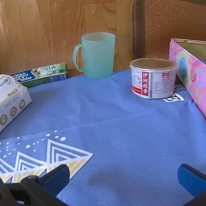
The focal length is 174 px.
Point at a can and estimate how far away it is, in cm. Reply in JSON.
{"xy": [152, 78], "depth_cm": 27.8}
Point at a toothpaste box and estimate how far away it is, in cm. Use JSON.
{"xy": [41, 74], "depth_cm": 39.0}
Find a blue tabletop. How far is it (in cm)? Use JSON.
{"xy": [133, 124], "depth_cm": 24.2}
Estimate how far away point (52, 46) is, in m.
0.419
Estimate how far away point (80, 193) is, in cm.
15.7
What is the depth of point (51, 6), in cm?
35.0
